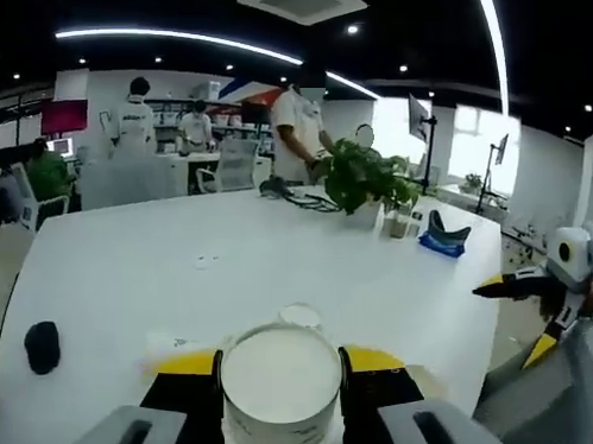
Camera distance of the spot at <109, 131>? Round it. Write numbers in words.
one hundred sixty-eight centimetres
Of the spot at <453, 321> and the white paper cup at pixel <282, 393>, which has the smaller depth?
the white paper cup at pixel <282, 393>
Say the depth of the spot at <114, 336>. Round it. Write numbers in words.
twenty-eight centimetres
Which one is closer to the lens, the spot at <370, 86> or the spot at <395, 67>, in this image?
the spot at <395, 67>
